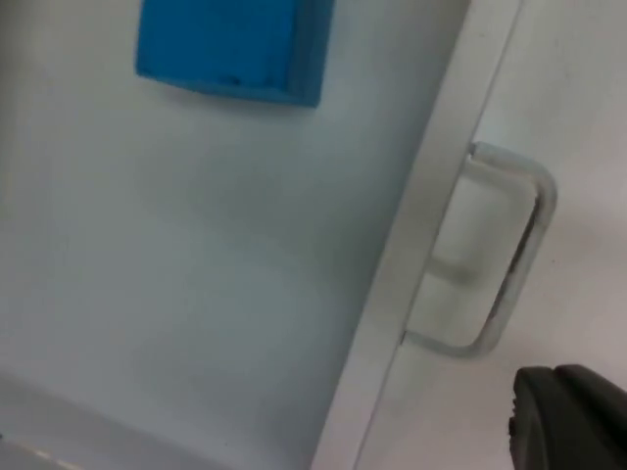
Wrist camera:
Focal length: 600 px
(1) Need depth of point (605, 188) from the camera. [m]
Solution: 0.204 m from the camera.
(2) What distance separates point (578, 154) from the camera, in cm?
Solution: Maybe 20.7 cm.
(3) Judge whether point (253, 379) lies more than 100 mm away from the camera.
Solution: yep
